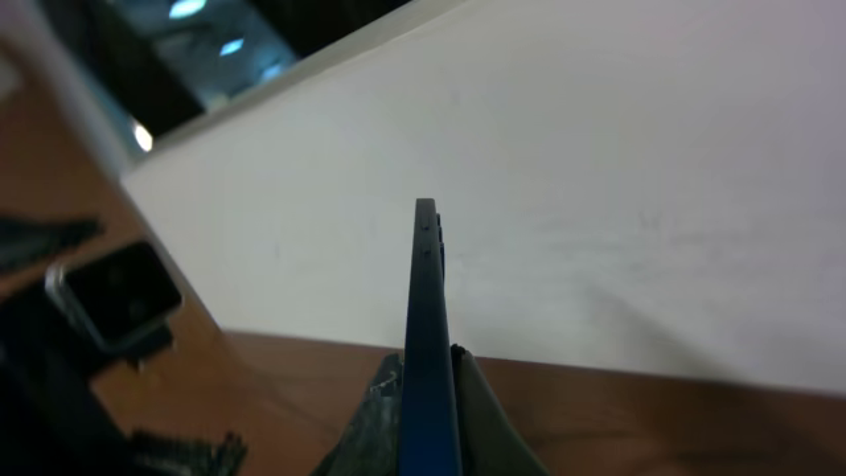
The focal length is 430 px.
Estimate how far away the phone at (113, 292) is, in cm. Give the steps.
True size ≈ 4.3 cm
Edge pixels: (93, 260), (142, 339)
Size in pixels = √((142 - 93)² + (339 - 260)²) = 93 px
Depth = focal length × true size / size in pixels = 430 × 4.3 / 93 = 19.9 cm
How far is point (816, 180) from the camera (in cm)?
26.3
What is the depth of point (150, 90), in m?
0.716
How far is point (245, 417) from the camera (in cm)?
61.8
